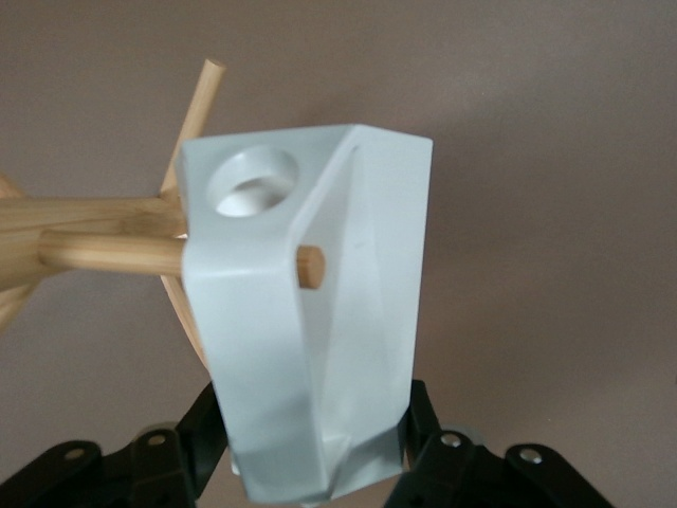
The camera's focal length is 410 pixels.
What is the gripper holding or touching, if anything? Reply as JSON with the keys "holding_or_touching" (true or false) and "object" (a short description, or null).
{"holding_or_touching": true, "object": "white angular object with a round hole"}
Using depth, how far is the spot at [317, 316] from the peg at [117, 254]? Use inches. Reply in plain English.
They're about 2.0 inches apart.
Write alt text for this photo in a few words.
White angular object on a wooden peg
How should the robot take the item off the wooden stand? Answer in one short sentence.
Grip it firmly and slide it straight along the peg, away from the stand's post.
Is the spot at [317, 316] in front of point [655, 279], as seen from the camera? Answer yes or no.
yes
